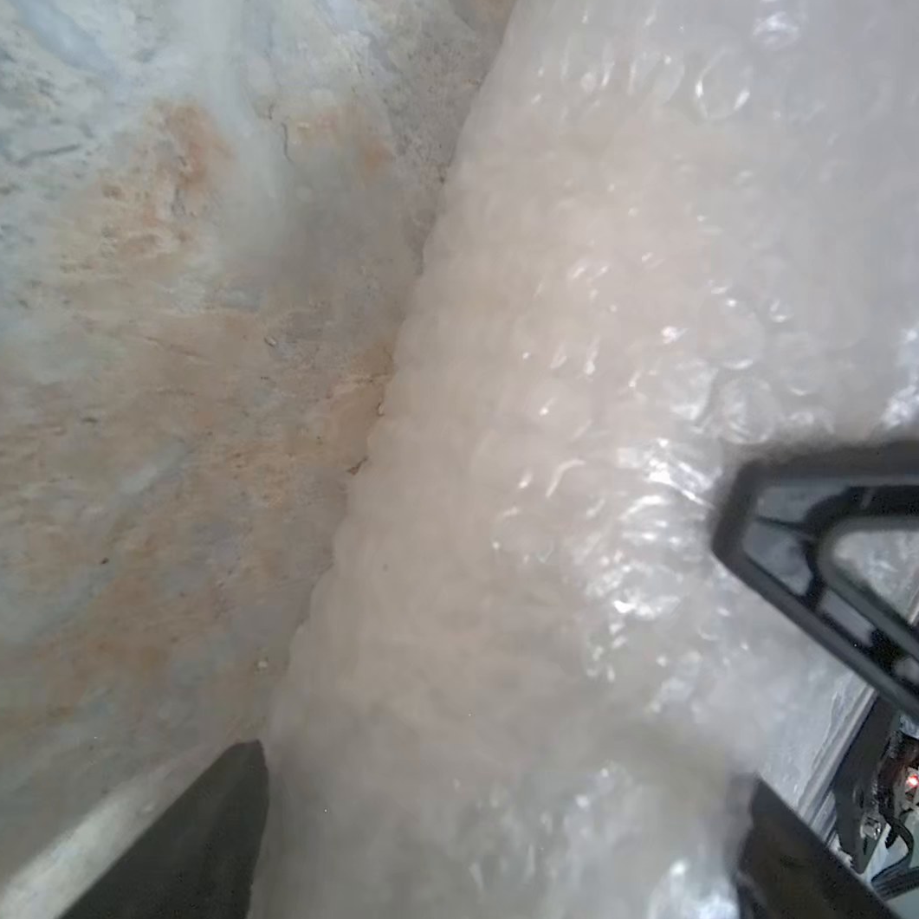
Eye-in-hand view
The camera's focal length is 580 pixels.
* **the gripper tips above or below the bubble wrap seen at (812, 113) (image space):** below
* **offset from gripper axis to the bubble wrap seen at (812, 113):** 2in to the right, 3in up
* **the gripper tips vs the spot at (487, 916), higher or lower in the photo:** higher
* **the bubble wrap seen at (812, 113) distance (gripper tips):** 4in
